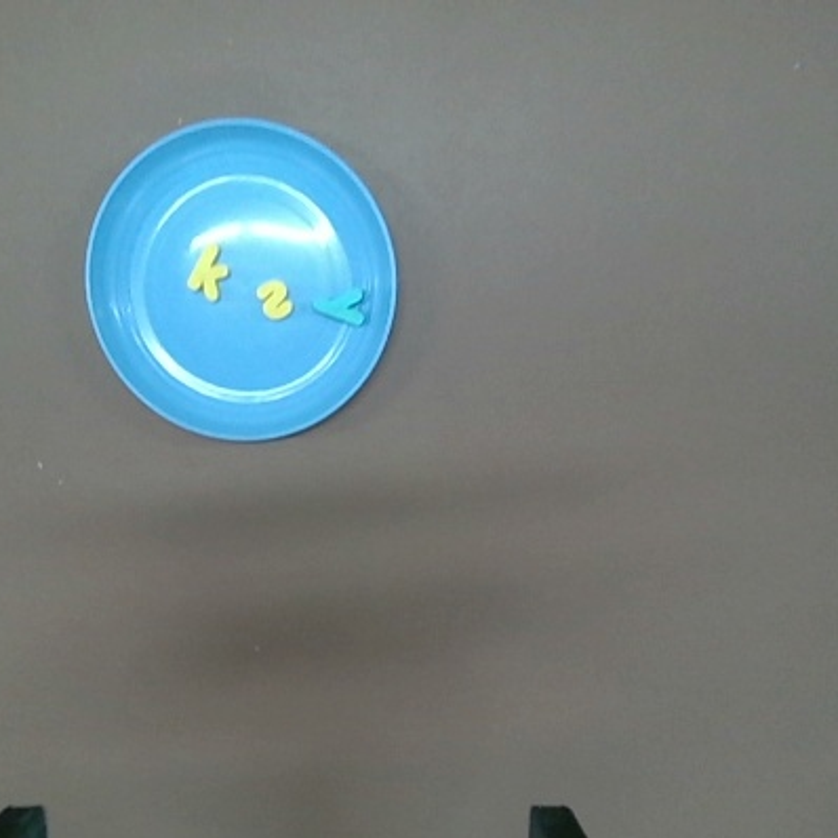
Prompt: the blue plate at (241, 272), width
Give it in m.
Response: 0.198

